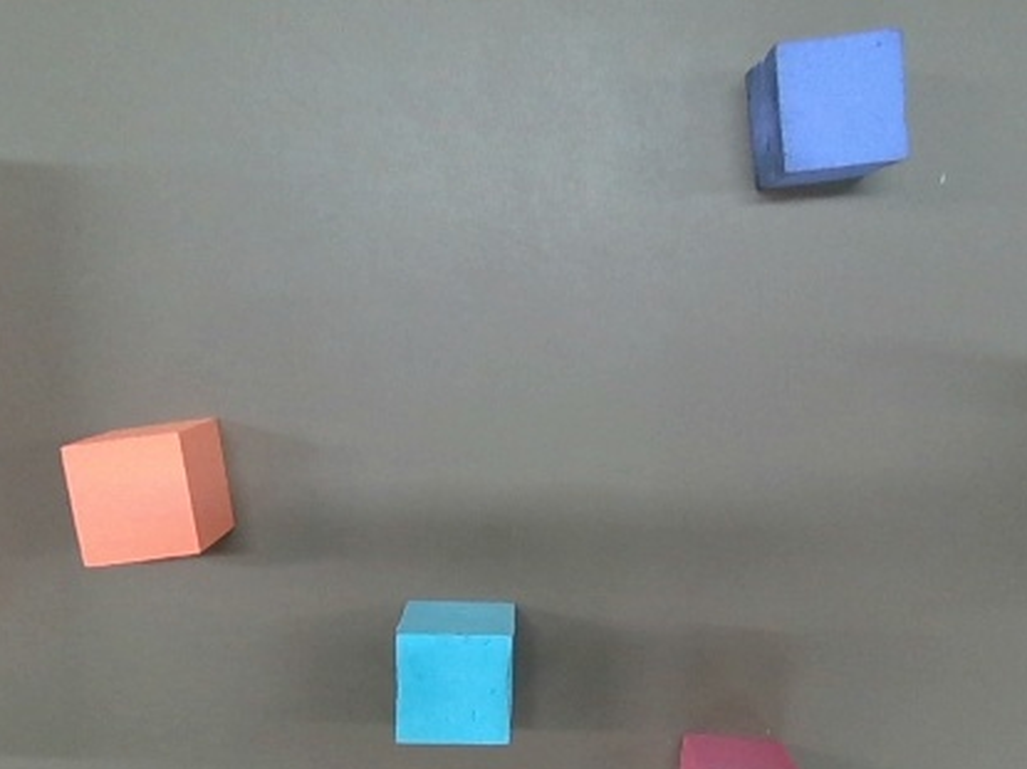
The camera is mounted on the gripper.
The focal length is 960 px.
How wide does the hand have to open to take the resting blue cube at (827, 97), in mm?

72mm

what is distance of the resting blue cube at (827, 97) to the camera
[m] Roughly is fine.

0.44m

